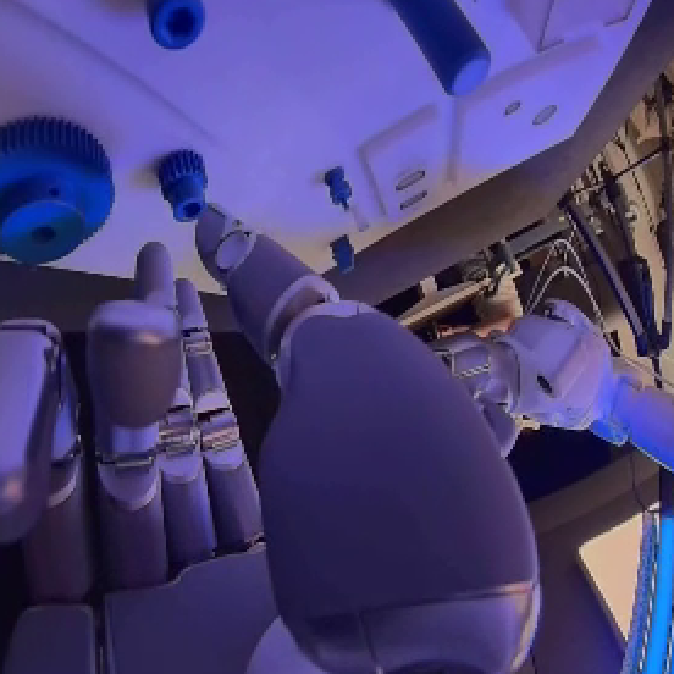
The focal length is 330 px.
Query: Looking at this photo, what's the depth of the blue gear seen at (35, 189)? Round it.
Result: 7 centimeters
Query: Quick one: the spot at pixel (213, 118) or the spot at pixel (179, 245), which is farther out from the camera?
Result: the spot at pixel (179, 245)
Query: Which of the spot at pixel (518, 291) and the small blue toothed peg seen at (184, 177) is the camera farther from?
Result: the spot at pixel (518, 291)
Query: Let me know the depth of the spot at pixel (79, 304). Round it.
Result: 19 centimeters
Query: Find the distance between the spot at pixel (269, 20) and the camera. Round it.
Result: 9 centimeters
